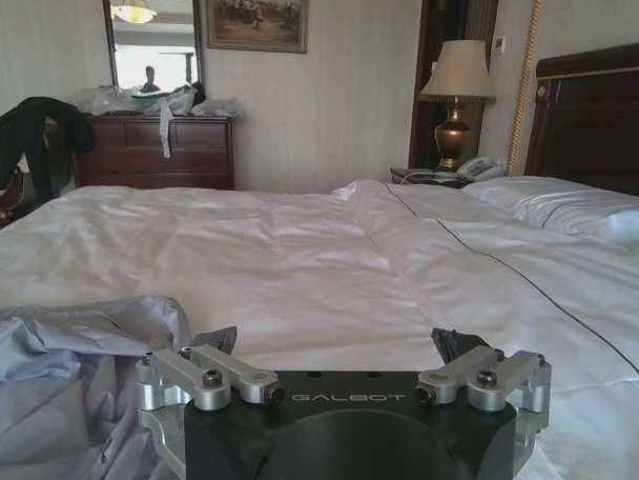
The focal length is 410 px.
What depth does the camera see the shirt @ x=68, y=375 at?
Approximately 0.525 m.
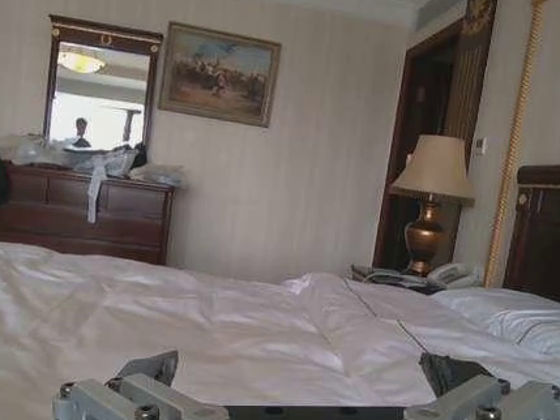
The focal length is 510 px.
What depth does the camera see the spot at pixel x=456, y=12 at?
Approximately 3.258 m.
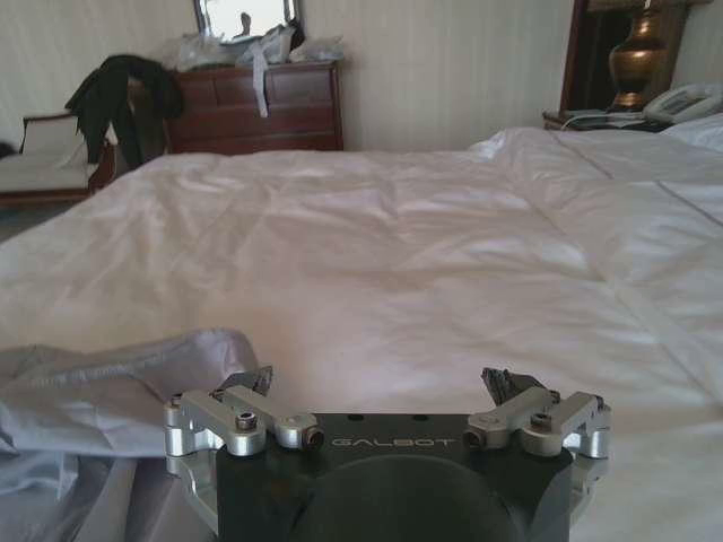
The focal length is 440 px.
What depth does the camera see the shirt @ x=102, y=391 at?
Approximately 0.366 m.
